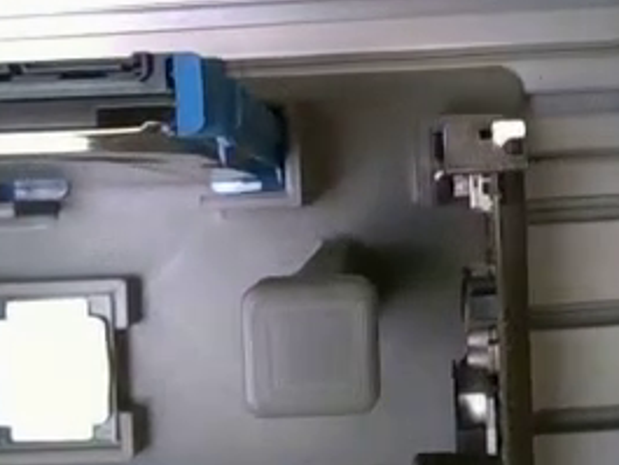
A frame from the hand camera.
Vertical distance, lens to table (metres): 0.34
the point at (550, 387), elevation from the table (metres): 0.00
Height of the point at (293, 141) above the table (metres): 0.05
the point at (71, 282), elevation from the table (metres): 0.02
